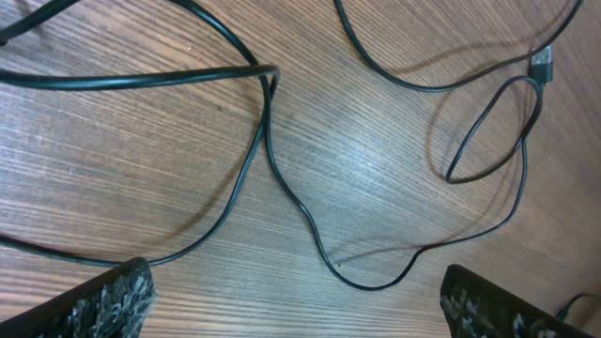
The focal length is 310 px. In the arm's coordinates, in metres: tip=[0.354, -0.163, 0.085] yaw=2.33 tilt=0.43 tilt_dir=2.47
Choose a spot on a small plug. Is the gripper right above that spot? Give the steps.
Small plug: pixel (541, 60)
Going straight down, the gripper lands at: (230, 167)
Error right in the image ~ 0.252 m
Error up in the image ~ 0.057 m
Image right, in the arm's axes = (cos(yaw), sin(yaw)) = (cos(2.33), sin(2.33)) = (-0.688, 0.725)
Image up, in the arm's axes = (-sin(yaw), cos(yaw)) = (-0.725, -0.688)
Move = error right * image right + error up * image up = 0.252 * (-0.688, 0.725) + 0.057 * (-0.725, -0.688) = (-0.215, 0.143) m
New position = tip + move = (0.354, -0.163) + (-0.215, 0.143) = (0.139, -0.020) m
Distance to move = sqrt((-0.215)**2 + 0.143**2) = 0.258 m
Lined up (within 0.02 m)? 0.258 >= 0.02, so no
